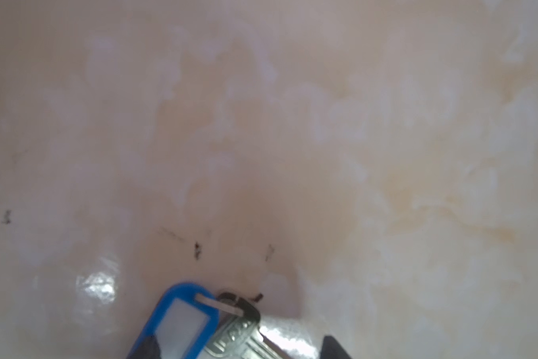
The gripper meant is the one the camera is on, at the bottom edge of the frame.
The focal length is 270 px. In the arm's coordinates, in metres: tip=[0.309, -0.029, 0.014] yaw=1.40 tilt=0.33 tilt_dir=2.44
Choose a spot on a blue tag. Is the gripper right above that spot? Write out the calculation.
Blue tag: at (182, 323)
Going straight down, the gripper lands at: (230, 336)
Gap right in the image: about -0.018 m
Gap up in the image: about 0.007 m
Image right, in the arm's axes = (cos(yaw), sin(yaw)) = (cos(1.40), sin(1.40)) = (0.170, 0.985)
Image up, in the arm's axes = (-sin(yaw), cos(yaw)) = (-0.985, 0.170)
Move = gap right * image right + gap up * image up = -0.018 * (0.170, 0.985) + 0.007 * (-0.985, 0.170) = (-0.010, -0.017) m
New position = tip + move = (0.309, -0.029) + (-0.010, -0.017) = (0.299, -0.046) m
Length of the move = sqrt((-0.010)^2 + (-0.017)^2) = 0.01972 m
Lined up (within 0.02 m)? 0.01972 < 0.02, so yes
